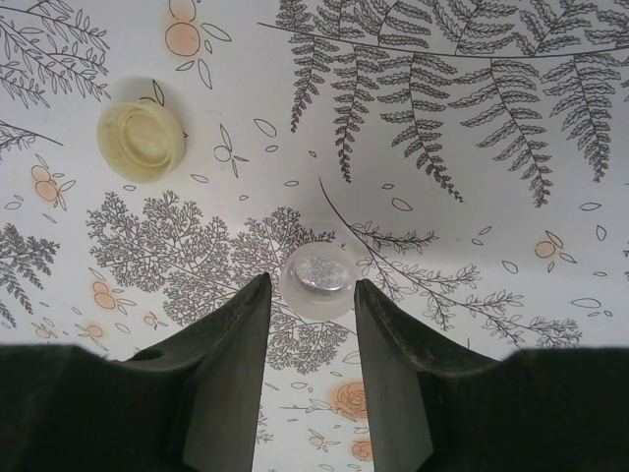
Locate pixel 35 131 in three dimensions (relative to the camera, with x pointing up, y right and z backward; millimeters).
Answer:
(43, -117, -159)

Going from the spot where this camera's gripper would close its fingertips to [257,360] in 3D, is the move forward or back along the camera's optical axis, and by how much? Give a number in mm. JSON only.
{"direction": "back", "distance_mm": 34}

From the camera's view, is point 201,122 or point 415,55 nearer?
point 415,55

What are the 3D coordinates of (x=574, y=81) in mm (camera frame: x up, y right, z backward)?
(50, 83, -124)

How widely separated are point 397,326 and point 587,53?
106 millimetres

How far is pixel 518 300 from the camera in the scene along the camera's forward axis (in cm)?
16.2

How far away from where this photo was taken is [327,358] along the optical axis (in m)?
0.19

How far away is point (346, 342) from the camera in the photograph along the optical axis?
18.5 cm

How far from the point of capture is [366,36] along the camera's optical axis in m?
0.13

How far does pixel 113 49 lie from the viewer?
14.0 centimetres

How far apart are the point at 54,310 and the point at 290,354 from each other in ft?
0.42

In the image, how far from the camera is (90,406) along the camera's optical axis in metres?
0.04

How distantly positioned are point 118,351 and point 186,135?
0.13 m

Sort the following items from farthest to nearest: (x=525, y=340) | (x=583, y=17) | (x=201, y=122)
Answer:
(x=525, y=340) → (x=201, y=122) → (x=583, y=17)

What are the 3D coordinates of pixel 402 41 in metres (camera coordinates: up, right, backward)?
(0.063, 0.028, -0.126)

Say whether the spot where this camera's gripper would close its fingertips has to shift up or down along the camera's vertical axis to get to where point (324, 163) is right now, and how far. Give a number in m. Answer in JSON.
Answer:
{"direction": "up", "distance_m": 0.046}

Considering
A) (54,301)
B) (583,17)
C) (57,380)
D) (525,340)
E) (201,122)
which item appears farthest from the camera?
(54,301)

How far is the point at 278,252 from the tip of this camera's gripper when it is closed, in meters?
0.03

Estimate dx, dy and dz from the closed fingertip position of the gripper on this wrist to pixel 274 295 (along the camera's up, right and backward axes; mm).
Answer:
(-9, -17, -29)

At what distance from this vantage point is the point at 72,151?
16.1cm

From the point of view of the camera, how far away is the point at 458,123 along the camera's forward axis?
135 mm

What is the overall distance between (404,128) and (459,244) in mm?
52

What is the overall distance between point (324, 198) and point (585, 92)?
9.5 centimetres

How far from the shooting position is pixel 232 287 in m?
0.18

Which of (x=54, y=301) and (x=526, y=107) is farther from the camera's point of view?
(x=54, y=301)

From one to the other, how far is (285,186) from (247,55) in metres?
0.05

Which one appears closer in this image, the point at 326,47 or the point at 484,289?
the point at 326,47
